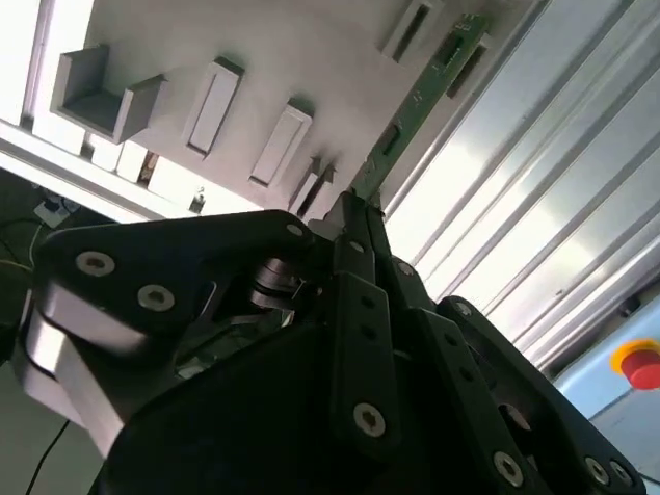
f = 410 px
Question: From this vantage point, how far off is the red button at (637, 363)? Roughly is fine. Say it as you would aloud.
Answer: Two hundred ninety-four millimetres

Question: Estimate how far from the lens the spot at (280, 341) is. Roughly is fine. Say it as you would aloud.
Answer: Eighty-two millimetres

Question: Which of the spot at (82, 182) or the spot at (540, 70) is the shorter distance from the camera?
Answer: The spot at (540, 70)

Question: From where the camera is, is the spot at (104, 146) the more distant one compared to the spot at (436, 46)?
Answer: Yes

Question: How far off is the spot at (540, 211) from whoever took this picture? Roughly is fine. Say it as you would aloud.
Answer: Two hundred eighty-five millimetres

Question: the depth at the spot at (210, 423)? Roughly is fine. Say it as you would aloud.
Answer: Sixty-one millimetres

